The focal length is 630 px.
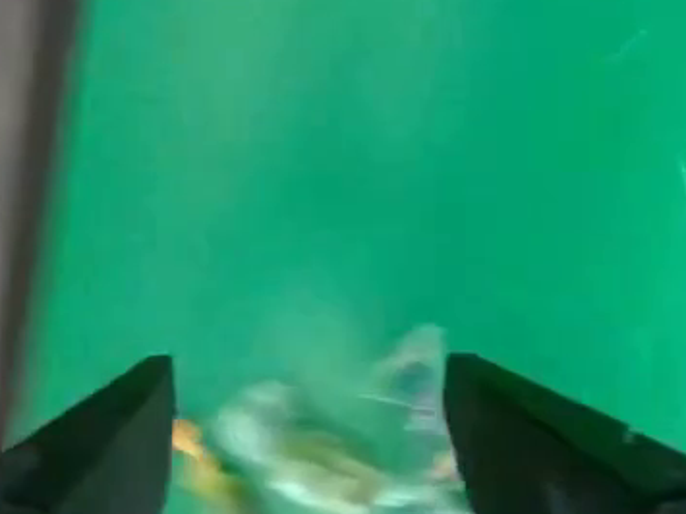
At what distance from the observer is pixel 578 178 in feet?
0.821

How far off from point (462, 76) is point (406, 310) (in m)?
0.091

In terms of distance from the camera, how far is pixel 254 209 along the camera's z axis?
24.8 centimetres

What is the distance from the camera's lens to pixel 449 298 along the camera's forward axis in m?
0.254

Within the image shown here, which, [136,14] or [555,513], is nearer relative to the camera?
[555,513]

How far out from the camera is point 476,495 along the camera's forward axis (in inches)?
3.82

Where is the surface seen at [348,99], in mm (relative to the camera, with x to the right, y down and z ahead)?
(1, -60, 244)

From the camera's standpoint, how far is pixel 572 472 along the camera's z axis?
0.241 feet

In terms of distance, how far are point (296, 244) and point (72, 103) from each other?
106 mm

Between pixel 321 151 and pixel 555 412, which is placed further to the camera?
pixel 321 151

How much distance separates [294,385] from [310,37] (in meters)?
0.137

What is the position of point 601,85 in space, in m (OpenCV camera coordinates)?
(0.094, -0.063, 0.247)

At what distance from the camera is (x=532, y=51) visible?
0.245 m

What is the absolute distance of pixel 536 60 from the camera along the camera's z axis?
245mm

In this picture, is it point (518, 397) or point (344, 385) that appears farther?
point (344, 385)

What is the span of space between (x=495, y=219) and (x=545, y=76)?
55 millimetres

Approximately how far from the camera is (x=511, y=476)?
0.086m
